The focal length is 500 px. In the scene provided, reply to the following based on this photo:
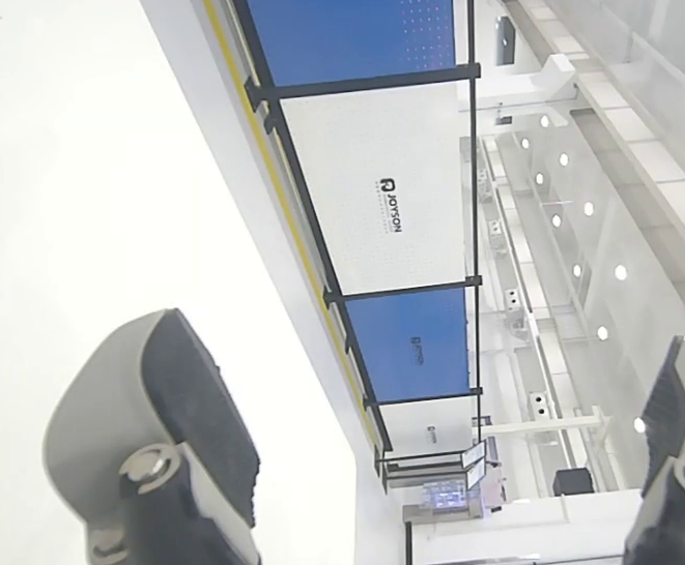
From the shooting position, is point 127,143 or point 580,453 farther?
point 580,453

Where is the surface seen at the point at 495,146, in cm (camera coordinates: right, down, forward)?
(232.4, -207.1, 706.8)

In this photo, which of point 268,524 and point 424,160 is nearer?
point 268,524

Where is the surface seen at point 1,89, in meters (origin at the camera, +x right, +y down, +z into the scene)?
(-0.163, -0.093, 0.262)

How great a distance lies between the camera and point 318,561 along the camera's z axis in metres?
0.717

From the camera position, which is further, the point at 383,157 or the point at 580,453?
the point at 580,453

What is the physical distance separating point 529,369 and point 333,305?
3.553 m

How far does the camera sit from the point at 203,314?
0.444m

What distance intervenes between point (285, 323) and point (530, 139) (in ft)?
22.832

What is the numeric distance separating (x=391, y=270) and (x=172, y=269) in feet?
7.258

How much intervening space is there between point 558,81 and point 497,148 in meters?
1.864

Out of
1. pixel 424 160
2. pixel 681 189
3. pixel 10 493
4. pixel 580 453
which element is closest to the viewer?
pixel 10 493

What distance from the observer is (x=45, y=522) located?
0.257m

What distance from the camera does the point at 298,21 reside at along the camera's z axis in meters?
2.160

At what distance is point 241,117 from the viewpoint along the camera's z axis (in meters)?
2.276

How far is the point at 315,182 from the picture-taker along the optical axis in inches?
88.99

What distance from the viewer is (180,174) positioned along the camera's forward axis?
16.89 inches

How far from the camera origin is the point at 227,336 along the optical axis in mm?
487

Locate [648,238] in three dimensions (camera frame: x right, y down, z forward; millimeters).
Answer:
(3052, -457, 4368)

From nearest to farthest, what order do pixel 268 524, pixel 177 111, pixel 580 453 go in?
pixel 177 111 → pixel 268 524 → pixel 580 453

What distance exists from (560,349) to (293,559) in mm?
5611

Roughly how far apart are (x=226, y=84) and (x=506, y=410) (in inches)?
175.05

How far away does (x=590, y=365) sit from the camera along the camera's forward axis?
5.241 metres
